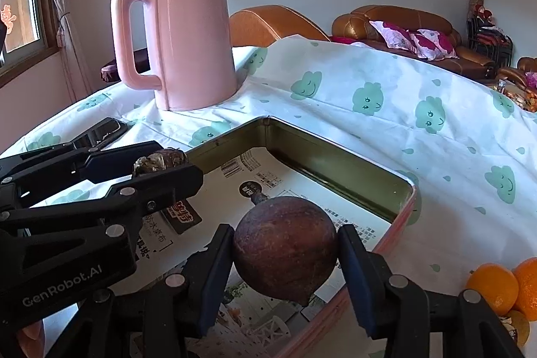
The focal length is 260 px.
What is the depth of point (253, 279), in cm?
9.7
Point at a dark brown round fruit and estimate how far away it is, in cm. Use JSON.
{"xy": [284, 239], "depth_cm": 9.6}
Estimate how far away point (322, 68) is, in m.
0.380
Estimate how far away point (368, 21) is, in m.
2.188
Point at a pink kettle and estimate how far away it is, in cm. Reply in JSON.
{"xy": [183, 0], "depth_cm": 27.5}
